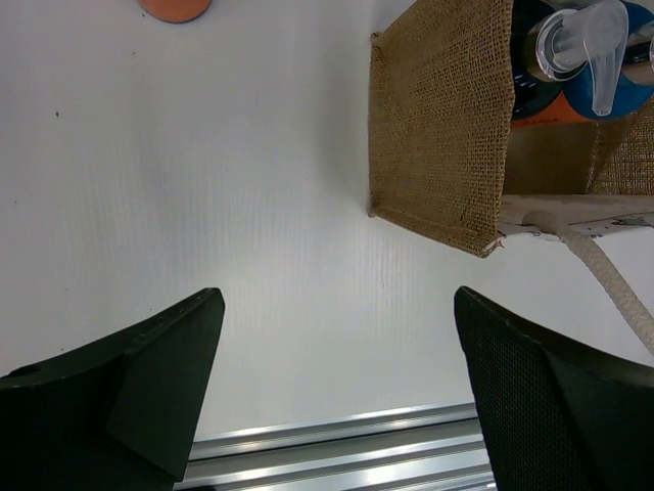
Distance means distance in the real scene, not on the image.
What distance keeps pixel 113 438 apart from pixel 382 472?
37.5 cm

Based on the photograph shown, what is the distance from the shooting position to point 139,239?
29.4 centimetres

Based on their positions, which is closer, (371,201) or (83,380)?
(83,380)

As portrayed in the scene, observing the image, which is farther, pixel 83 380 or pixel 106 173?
pixel 106 173

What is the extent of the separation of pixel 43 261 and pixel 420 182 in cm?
26.9

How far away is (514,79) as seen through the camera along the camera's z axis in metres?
0.185

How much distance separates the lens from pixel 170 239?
29.9cm

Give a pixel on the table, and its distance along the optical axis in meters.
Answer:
[204, 205], 0.300 meters

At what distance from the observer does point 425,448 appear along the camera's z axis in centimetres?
39.9

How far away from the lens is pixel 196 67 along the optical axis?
10.96 inches

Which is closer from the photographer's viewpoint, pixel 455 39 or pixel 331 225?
pixel 455 39

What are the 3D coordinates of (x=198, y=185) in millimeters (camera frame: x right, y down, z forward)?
(-99, -45, 296)

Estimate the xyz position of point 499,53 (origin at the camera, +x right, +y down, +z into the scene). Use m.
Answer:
(0.072, -0.083, 0.171)

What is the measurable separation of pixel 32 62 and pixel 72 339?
19.3cm

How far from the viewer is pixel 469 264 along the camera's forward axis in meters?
0.365

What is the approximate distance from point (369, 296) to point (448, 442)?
188mm

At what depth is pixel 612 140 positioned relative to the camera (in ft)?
1.068

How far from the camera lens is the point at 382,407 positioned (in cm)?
37.7
